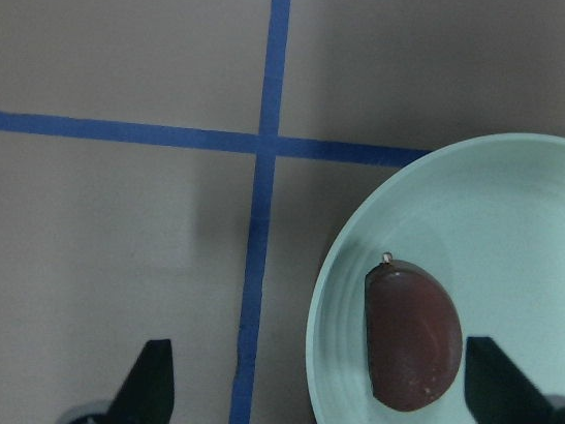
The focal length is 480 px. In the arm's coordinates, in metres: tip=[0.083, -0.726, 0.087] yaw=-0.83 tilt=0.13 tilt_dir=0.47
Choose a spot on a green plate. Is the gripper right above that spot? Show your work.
Green plate: pixel (499, 212)
Spot straight below the gripper: (298, 294)
Offset right in the image ≈ 0.102 m
Offset up in the image ≈ 0.040 m
Image right, in the arm's axes = (cos(yaw), sin(yaw)) = (cos(-0.83), sin(-0.83)) = (0.675, -0.738)
Image up, in the arm's axes = (-sin(yaw), cos(yaw)) = (0.738, 0.675)
Move = offset right × image right + offset up × image up = 0.102 × (0.675, -0.738) + 0.040 × (0.738, 0.675) = (0.098, -0.048) m
Target = tip + move = (0.083, -0.726) + (0.098, -0.048) = (0.181, -0.774) m
Length of the move = √(0.098² + (-0.048)²) = 0.109 m
Lined up (within 0.02 m)? 0.109 ≥ 0.02, so no
